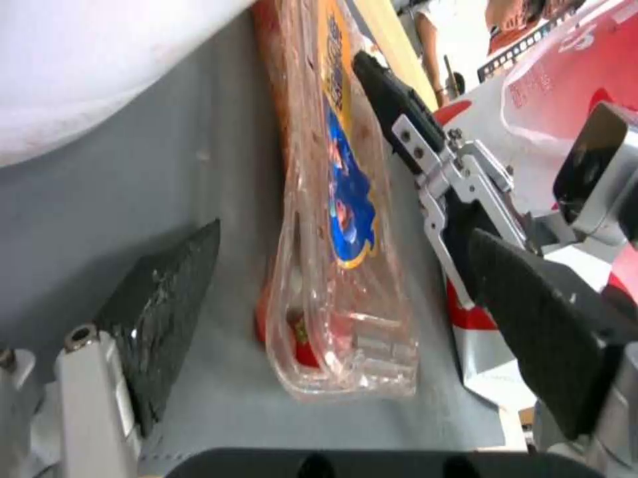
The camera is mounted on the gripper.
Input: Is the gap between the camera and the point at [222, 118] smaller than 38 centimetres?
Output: yes
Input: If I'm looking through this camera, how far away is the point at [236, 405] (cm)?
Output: 12.0 centimetres
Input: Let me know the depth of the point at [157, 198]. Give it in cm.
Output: 11.7 centimetres
